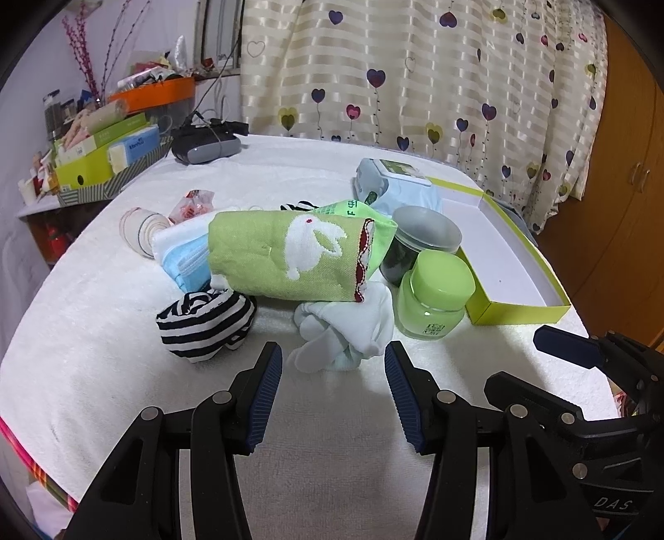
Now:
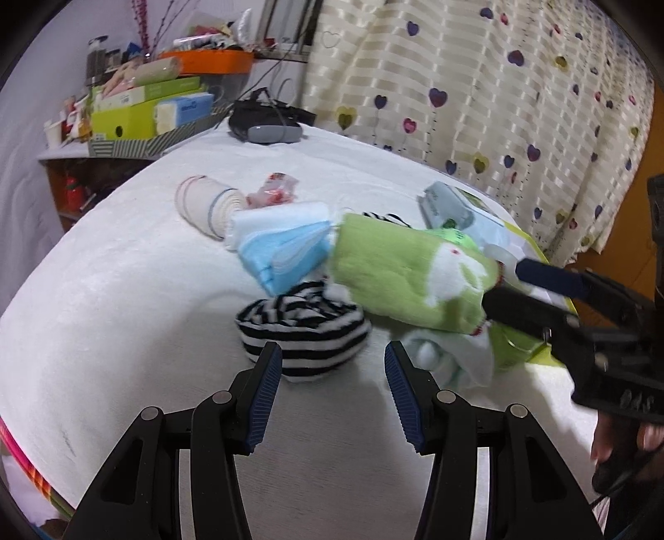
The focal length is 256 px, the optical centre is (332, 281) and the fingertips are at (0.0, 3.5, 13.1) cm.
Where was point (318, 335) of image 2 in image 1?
[197, 318]
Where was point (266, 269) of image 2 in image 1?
[180, 275]
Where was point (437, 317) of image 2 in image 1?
[302, 288]
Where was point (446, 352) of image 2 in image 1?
[327, 322]
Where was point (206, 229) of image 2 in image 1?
[142, 252]
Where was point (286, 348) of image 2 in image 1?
[182, 333]
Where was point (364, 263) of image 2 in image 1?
[226, 252]
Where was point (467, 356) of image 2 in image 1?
[348, 324]
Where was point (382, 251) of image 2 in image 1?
[241, 238]
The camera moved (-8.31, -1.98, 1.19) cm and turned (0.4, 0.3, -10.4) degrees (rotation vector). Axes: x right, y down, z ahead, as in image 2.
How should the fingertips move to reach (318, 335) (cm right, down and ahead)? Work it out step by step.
Same point in image 1: (197, 318)
Lens distortion: too large to triangulate
Depth ≈ 13.7 cm
Right of the camera = (x − centre x) × depth / focal length = (318 − 332) × 13.7 / 256 = -0.7 cm
Down from the camera = (y − centre y) × depth / focal length = (335 − 281) × 13.7 / 256 = 2.9 cm
From the fingertips = (right, down, depth) − fingertips = (-0.7, 2.9, 13.7) − (0.0, 3.5, 13.1) = (-0.7, -0.6, 0.6) cm
Would closing now pinch that exact spot? maybe
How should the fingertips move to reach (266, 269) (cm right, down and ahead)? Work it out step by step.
Same point in image 1: (180, 275)
Lens distortion: too large to triangulate
Depth ≈ 18.3 cm
Right of the camera = (x − centre x) × depth / focal length = (266 − 332) × 18.3 / 256 = -4.7 cm
Down from the camera = (y − centre y) × depth / focal length = (269 − 281) × 18.3 / 256 = -0.9 cm
From the fingertips = (right, down, depth) − fingertips = (-4.7, -0.9, 18.3) − (0.0, 3.5, 13.1) = (-4.7, -4.4, 5.2) cm
Would closing now pinch that exact spot? no
